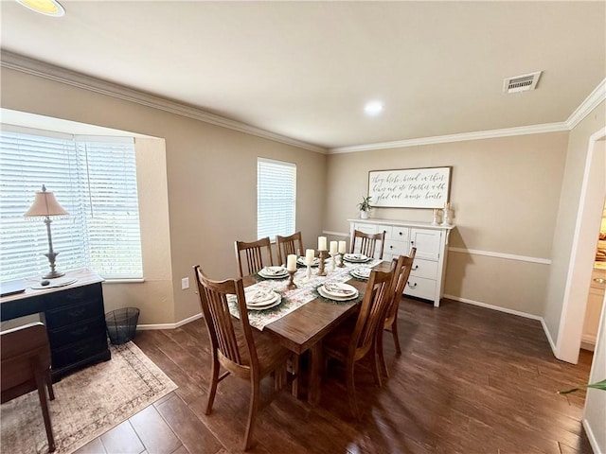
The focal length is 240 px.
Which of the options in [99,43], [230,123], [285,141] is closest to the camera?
[99,43]

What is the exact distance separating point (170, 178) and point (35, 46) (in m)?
1.22

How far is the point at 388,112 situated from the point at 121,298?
3.49 meters

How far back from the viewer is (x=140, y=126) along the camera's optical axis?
2.30 metres

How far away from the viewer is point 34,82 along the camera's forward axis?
5.78 feet

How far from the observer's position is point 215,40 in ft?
4.74

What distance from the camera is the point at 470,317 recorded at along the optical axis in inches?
122

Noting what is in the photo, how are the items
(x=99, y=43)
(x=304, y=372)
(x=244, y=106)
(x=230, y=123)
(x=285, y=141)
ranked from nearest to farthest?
(x=99, y=43), (x=304, y=372), (x=244, y=106), (x=230, y=123), (x=285, y=141)

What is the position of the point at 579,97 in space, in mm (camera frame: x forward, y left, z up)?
(2094, -2392, 1120)

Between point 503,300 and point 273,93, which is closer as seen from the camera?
point 273,93

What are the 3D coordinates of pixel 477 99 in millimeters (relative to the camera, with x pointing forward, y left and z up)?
(2199, -1590, 1159)

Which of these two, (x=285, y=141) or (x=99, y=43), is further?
(x=285, y=141)

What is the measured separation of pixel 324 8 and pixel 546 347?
3.58m

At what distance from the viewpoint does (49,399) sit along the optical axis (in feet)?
5.68

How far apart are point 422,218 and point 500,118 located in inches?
61.9

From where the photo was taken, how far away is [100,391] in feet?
5.99

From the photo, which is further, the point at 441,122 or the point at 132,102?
the point at 441,122

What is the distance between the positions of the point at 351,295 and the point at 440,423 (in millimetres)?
996

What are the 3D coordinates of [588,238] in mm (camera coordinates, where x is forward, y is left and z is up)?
(2117, -2502, -104)

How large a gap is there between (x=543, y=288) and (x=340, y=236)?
2881 mm

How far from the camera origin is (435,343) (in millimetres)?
2516

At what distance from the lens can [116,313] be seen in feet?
8.22

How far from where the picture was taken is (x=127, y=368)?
207 centimetres
